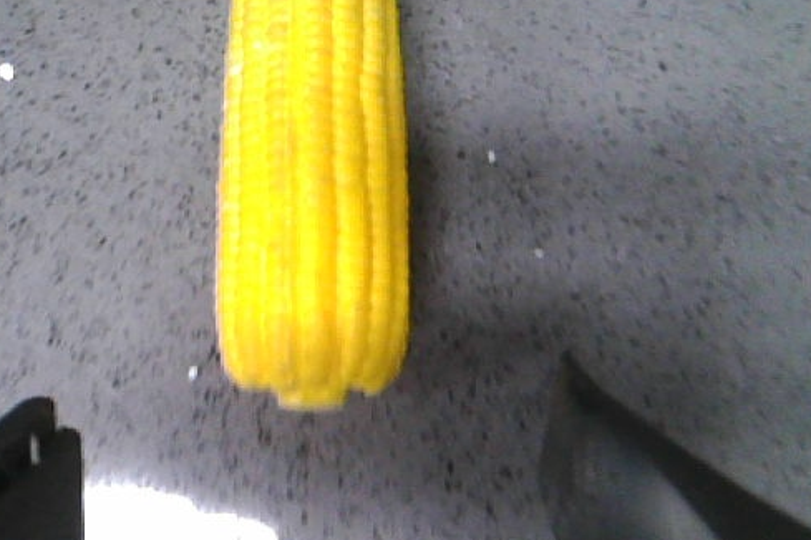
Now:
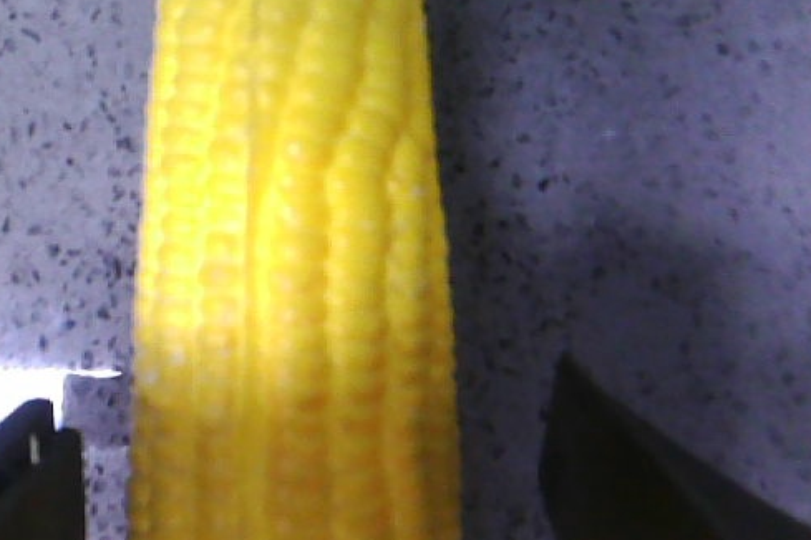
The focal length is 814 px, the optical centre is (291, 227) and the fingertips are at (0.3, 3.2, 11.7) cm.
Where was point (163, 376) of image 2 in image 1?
[246, 61]
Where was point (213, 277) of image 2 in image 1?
[275, 1]
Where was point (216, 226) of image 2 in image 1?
out of view
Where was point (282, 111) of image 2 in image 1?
out of view
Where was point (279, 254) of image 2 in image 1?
out of view
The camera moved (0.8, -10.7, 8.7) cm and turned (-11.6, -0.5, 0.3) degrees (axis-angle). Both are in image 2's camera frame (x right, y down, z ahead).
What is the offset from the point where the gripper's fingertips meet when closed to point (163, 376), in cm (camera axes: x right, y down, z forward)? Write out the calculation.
Match in image 1: (246, 61)
Lens distortion: small
Corrected for the turn = (246, 61) rotated by (11.6, 0.5, -0.3) degrees = (249, -120)
Parallax in y = -120 - 376 = -496 px
Pixels from centre = -120 - 227 = -347 px
Depth = (focal length * move down - pixels from centre * move ahead) / parallax = (814 * (-10.7) - (-347) * 8.7) / (-496) = (-8709.8 - (-3018.9)) / (-496) = -5690.9 / (-496) = 11.5 cm
Right of the camera = (x - centre x) * depth / focal length = (163 - 291) * 11.5 / 814 = -1.8 cm
Down from the camera = (y - centre y) * depth / focal length = (376 - 227) * 11.5 / 814 = 2.1 cm
Offset = (right, down, depth) - fingertips = (-1.8, 2.1, 11.5) - (0.3, 3.2, 11.7) = (-2.1, -1.1, -0.2) cm
Between the fingers? maybe
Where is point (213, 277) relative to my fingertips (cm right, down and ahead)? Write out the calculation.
Match in image 1: (275, 1)
Lens distortion: small
Corrected for the turn = (275, 1) rotated by (11.6, 0.5, -0.3) degrees = (279, -190)
Parallax in y = -190 - 277 = -467 px
Pixels from centre = -190 - 227 = -417 px
Depth = (focal length * move down - pixels from centre * move ahead) / parallax = (814 * (-10.7) - (-417) * 8.7) / (-467) = (-8709.8 - (-3627.9)) / (-467) = -5081.9 / (-467) = 10.9 cm
Right of the camera = (x - centre x) * depth / focal length = (213 - 291) * 10.9 / 814 = -1.0 cm
Down from the camera = (y - centre y) * depth / focal length = (277 - 227) * 10.9 / 814 = 0.7 cm
Offset = (right, down, depth) - fingertips = (-1.0, 0.7, 10.9) - (0.3, 3.2, 11.7) = (-1.3, -2.5, -0.8) cm
Between the fingers? no
